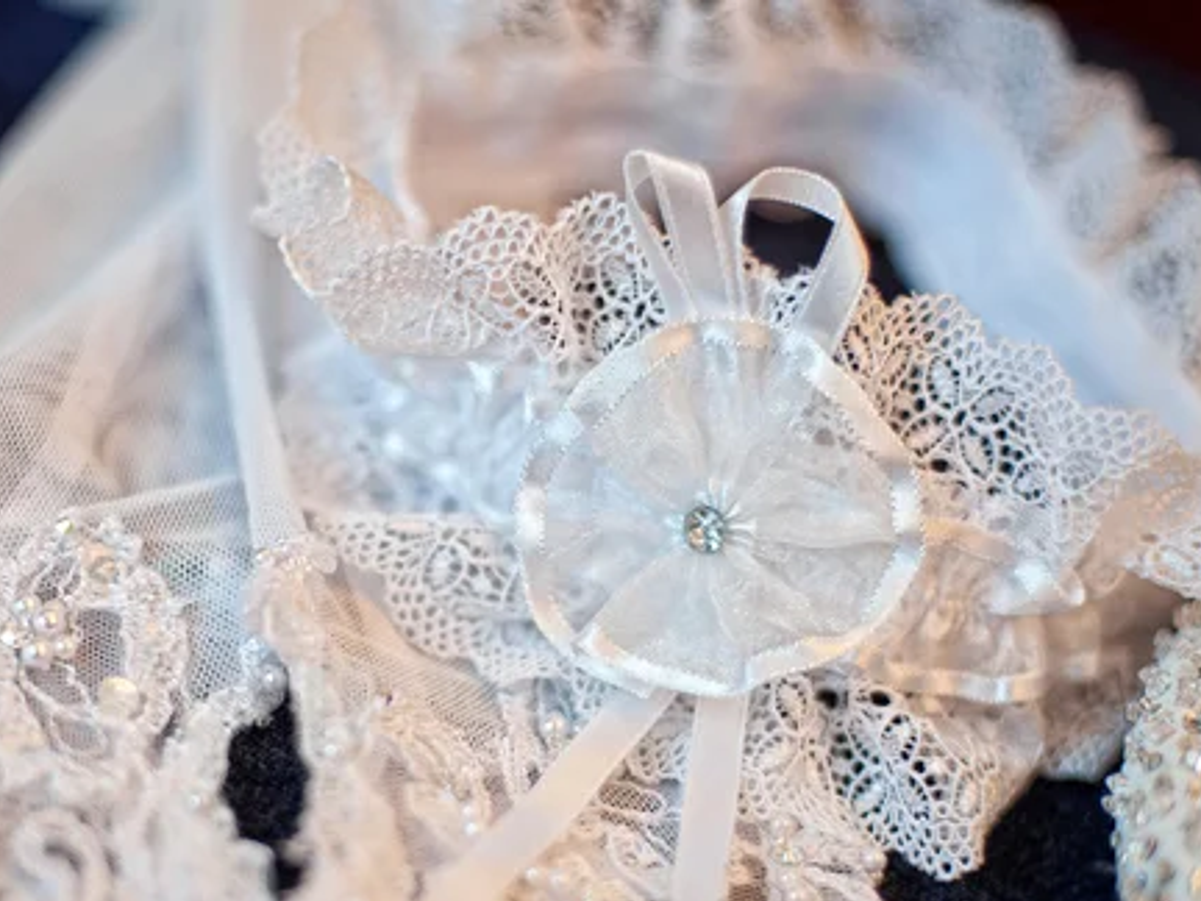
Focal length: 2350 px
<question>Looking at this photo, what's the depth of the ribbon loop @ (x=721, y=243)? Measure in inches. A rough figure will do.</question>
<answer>9in</answer>
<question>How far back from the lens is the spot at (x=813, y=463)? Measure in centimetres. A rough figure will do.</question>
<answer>24cm</answer>
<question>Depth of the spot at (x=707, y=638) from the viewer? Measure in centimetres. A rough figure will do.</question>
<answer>24cm</answer>
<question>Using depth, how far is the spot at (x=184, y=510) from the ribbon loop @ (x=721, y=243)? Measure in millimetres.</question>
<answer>64mm</answer>
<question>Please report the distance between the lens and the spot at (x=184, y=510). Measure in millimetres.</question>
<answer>253mm</answer>
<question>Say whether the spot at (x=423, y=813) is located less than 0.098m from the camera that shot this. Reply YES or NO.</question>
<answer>NO</answer>
